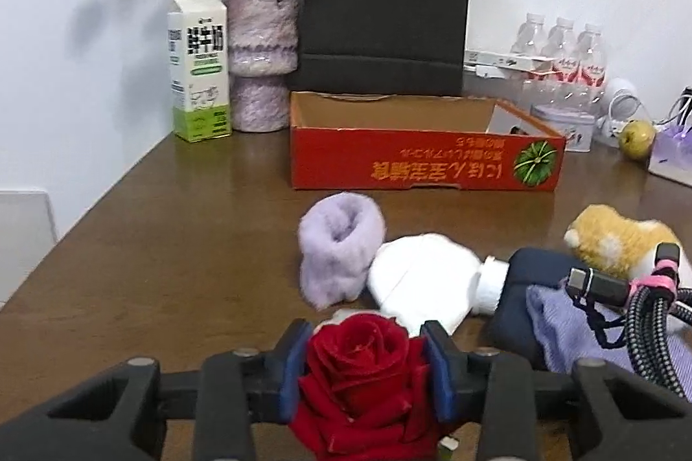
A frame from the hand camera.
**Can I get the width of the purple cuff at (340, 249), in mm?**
The purple cuff at (340, 249): about 56 mm.

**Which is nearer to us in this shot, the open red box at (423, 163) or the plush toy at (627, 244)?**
The plush toy.

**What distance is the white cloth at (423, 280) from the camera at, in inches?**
Roughly 13.2 in from the viewpoint.

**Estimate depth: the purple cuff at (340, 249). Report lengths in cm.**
Somewhere near 31.3 cm.

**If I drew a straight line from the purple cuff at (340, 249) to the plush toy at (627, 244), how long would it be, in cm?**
Roughly 22.6 cm.

